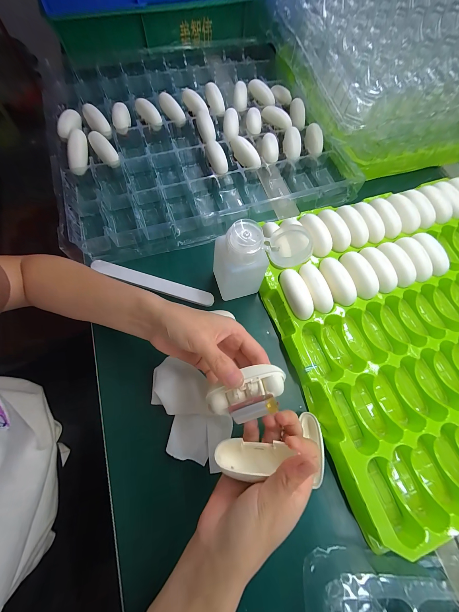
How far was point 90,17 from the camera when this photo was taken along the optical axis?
0.40 meters

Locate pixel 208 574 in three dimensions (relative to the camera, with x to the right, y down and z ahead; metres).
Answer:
(-0.015, 0.187, 0.157)

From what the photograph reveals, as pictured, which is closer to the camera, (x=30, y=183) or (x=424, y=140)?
(x=424, y=140)

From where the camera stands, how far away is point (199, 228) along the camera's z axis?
1.139 ft

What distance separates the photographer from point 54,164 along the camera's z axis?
331 mm

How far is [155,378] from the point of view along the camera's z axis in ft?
0.81

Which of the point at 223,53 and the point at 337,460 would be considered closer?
the point at 337,460

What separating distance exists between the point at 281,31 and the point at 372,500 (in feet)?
2.45

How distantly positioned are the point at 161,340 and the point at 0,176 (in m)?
1.62

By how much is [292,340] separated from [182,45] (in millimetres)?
633

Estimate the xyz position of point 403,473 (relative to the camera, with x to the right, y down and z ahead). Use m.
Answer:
(0.191, 0.185, 0.249)

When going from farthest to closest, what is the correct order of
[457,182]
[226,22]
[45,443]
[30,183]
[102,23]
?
[30,183], [226,22], [102,23], [457,182], [45,443]

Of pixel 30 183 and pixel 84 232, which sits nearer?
pixel 84 232

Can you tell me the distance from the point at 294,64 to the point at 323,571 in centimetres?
69.0

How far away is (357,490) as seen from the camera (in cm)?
21.9

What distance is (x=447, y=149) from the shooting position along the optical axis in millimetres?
409

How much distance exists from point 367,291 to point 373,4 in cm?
48.2

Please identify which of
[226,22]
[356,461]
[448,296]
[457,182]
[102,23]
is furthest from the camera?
[226,22]

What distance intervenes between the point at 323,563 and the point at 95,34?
2.854 ft

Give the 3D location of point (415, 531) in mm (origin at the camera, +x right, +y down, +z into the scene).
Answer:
(174, 211, 212)

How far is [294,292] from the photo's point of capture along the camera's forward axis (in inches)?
10.86

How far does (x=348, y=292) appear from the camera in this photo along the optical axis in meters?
0.28

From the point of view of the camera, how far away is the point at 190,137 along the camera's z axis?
1.339ft
